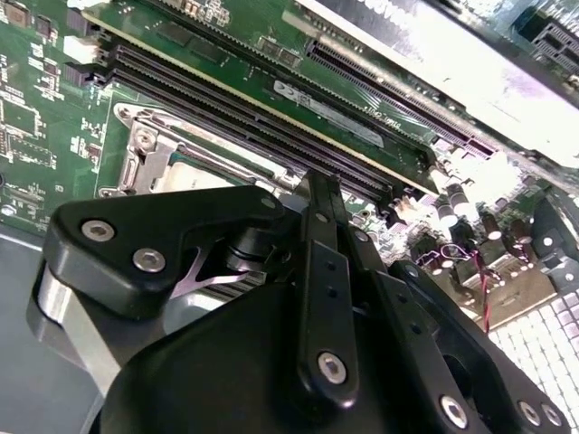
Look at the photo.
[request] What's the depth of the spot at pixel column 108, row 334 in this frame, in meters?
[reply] 0.066 m
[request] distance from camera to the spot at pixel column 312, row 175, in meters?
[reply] 0.146 m
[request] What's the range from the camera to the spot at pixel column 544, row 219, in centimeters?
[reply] 17.4 cm
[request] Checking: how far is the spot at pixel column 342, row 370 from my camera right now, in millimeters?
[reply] 64 mm
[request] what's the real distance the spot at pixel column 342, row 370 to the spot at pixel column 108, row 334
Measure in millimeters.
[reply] 44 mm
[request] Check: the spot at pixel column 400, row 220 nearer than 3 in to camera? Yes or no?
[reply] No
